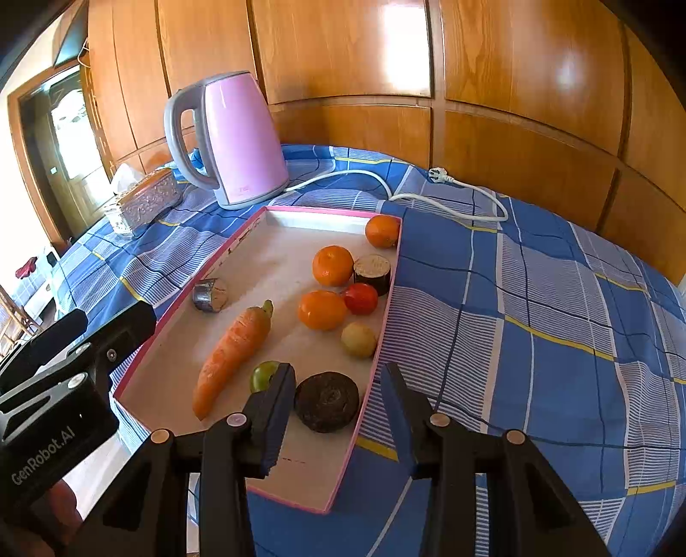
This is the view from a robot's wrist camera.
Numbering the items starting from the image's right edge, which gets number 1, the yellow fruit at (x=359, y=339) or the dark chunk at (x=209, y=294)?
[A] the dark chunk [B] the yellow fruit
[B]
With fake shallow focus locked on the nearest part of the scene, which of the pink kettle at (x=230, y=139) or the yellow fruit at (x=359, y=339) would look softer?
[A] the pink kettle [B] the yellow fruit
[A]
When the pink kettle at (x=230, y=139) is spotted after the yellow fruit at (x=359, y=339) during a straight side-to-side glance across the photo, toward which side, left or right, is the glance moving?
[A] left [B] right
[A]
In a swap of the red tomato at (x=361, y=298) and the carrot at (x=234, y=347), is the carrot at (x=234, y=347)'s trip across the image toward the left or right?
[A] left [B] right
[B]
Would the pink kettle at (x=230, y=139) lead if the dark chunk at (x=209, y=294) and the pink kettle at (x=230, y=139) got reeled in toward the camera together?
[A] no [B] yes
[A]
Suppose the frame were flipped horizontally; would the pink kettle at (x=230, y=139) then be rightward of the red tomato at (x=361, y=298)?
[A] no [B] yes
[B]
